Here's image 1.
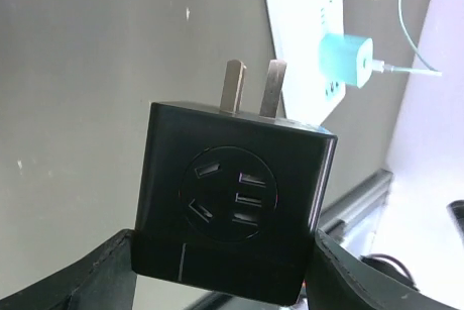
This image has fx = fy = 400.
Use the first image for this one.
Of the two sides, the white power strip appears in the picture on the right.
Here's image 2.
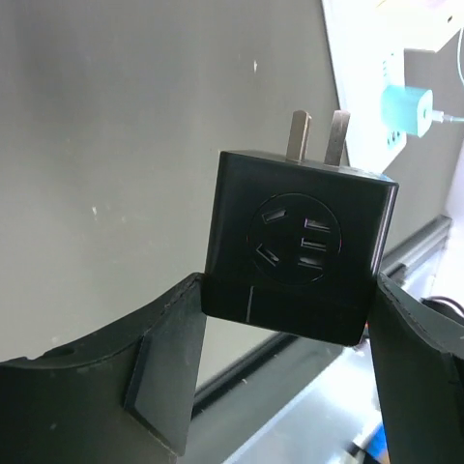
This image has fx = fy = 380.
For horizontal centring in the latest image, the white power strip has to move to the left.
